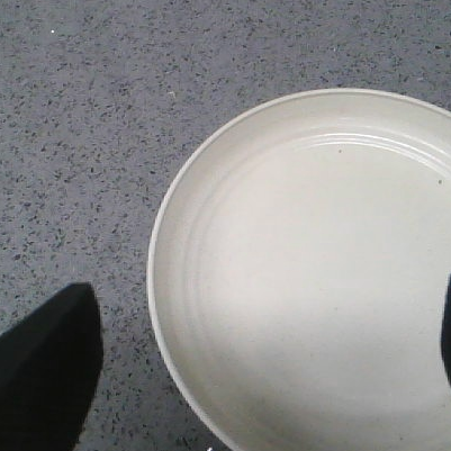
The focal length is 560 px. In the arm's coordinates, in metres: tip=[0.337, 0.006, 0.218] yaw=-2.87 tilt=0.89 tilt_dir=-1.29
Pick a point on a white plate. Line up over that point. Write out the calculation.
White plate: at (314, 228)
Going straight down, the gripper lands at: (265, 403)
Gap right in the picture ≈ 0.025 m
Gap up in the picture ≈ 0.085 m
Picture right, in the arm's axes = (cos(yaw), sin(yaw)) = (cos(-2.87), sin(-2.87)) = (-0.963, -0.268)
Picture up, in the arm's axes = (-sin(yaw), cos(yaw)) = (0.268, -0.963)
Move = gap right * picture right + gap up * picture up = 0.025 * (-0.963, -0.268) + 0.085 * (0.268, -0.963) = (-0.001, -0.089) m
Goal = tip + move = (0.337, 0.006) + (-0.001, -0.089) = (0.336, -0.083) m
Distance to move = sqrt((-0.001)^2 + (-0.089)^2) = 0.089 m
Lined up before the move (within 0.02 m)? 0.089 >= 0.02, so no
